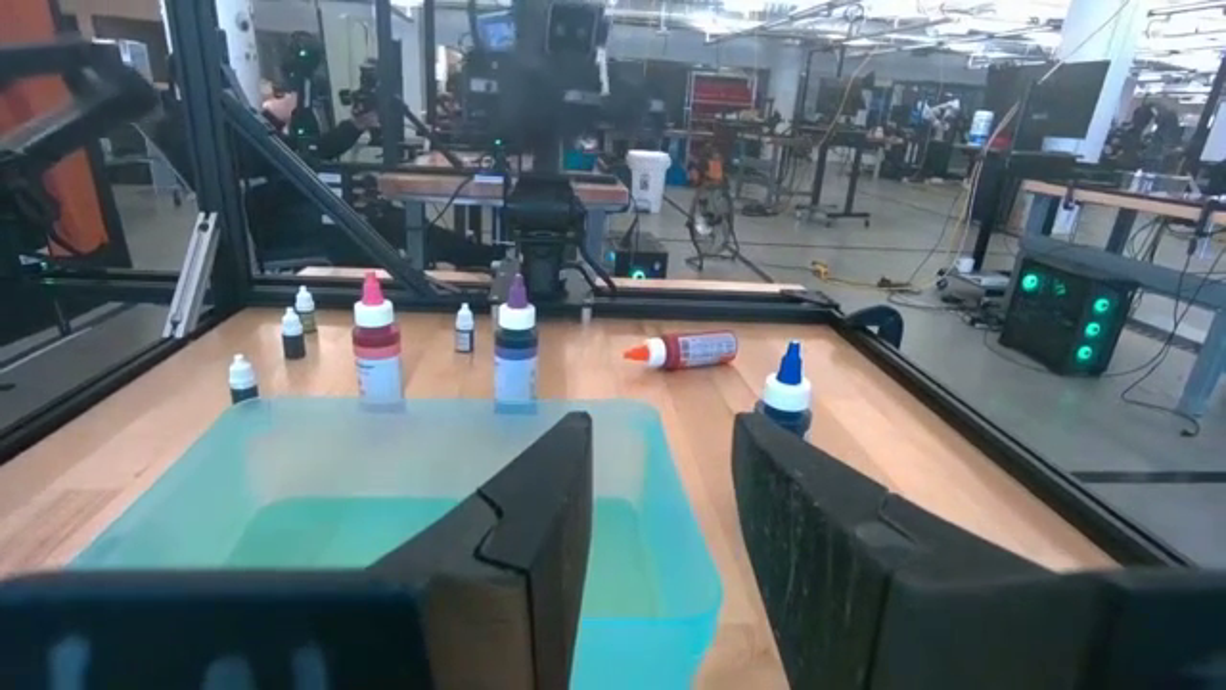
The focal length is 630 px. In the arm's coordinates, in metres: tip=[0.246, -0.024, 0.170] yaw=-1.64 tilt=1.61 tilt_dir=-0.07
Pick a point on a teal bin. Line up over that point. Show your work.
Teal bin: at (313, 480)
Where the gripper would land: below the picture
Error right in the picture ≈ -0.189 m
Error up in the picture ≈ 0.246 m
Picture right, in the arm's axes = (cos(yaw), sin(yaw)) = (cos(-1.64), sin(-1.64)) = (-0.069, -0.998)
Picture up, in the arm's axes = (-sin(yaw), cos(yaw)) = (0.998, -0.069)
Move = error right × picture right + error up × picture up = -0.189 × (-0.069, -0.998) + 0.246 × (0.998, -0.069) = (0.259, 0.172) m
New position = tip + move = (0.246, -0.024) + (0.259, 0.172) = (0.505, 0.148) m
Distance to move = √(0.259² + 0.172²) = 0.311 m
Lined up before the move (within 0.02 m)? 0.311 ≥ 0.02, so no
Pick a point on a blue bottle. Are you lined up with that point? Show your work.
Blue bottle: at (786, 401)
Where the gripper would land: below the picture
Error right in the picture ≈ 0.100 m
Error up in the picture ≈ 0.249 m
Picture right, in the arm's axes = (cos(yaw), sin(yaw)) = (cos(-1.64), sin(-1.64)) = (-0.069, -0.998)
Picture up, in the arm's axes = (-sin(yaw), cos(yaw)) = (0.998, -0.069)
Move = error right × picture right + error up × picture up = 0.100 × (-0.069, -0.998) + 0.249 × (0.998, -0.069) = (0.242, -0.117) m
New position = tip + move = (0.246, -0.024) + (0.242, -0.117) = (0.488, -0.141) m
Distance to move = √(0.242² + (-0.117)²) = 0.269 m
Lined up (within 0.02 m)? 0.269 ≥ 0.02, so no
